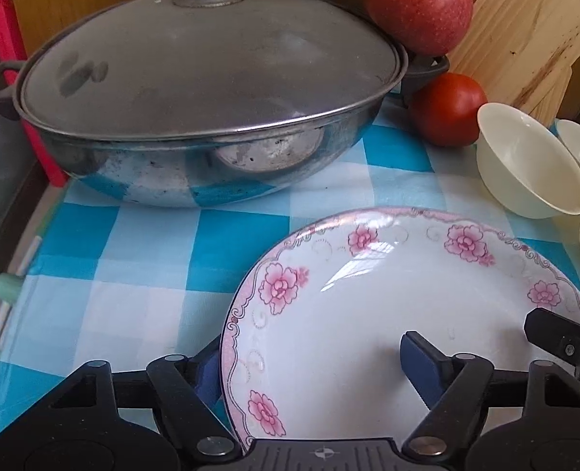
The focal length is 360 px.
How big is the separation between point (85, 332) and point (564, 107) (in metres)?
0.562

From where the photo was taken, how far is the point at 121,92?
0.481 feet

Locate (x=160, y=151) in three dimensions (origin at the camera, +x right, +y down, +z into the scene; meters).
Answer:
(-0.056, -0.036, 0.146)

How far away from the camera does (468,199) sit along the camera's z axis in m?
0.251

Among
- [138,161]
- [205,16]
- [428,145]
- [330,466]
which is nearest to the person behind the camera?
[330,466]

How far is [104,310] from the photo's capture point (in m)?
0.175

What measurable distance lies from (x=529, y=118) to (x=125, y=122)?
0.312 meters

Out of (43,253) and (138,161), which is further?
(43,253)

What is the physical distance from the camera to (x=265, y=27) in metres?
0.179

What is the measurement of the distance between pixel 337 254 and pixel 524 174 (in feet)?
0.688

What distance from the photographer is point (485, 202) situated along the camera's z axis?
0.824 ft

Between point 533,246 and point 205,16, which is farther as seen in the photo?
point 533,246

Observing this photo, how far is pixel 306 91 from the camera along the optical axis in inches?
6.26

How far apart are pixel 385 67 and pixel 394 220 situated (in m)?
0.094

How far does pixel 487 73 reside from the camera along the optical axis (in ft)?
0.880

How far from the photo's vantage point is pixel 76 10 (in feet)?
1.007

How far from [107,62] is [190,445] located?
180 millimetres

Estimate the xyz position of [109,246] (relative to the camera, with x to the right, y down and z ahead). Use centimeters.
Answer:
(-11.0, 0.5, 19.9)

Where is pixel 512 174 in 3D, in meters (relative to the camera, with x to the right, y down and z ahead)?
(0.146, -0.043, 0.204)

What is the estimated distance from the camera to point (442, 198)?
248mm

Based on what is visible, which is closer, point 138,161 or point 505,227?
point 138,161

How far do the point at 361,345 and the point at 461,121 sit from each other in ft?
0.652

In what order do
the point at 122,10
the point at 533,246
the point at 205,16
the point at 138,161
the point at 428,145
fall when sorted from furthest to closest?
the point at 428,145 > the point at 533,246 > the point at 122,10 > the point at 205,16 > the point at 138,161
